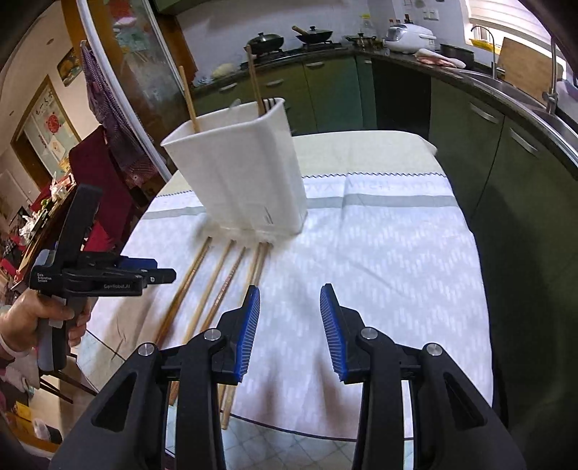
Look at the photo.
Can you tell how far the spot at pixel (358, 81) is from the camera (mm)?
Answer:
1302
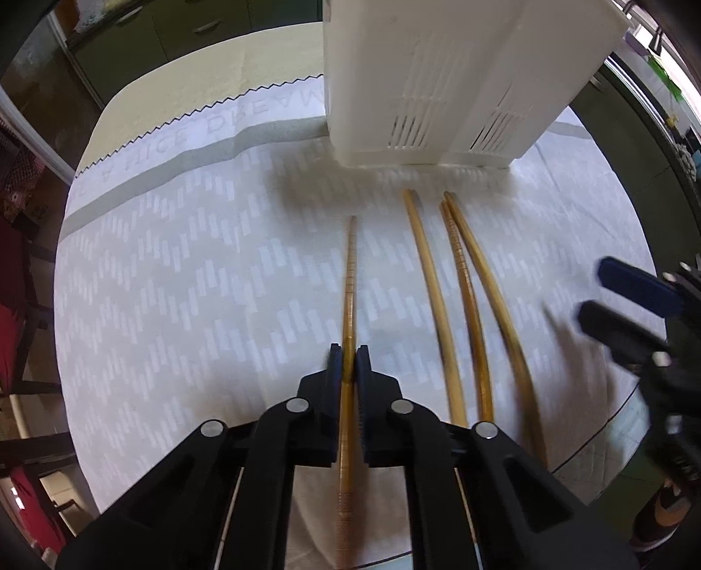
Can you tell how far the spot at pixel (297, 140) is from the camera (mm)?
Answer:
154
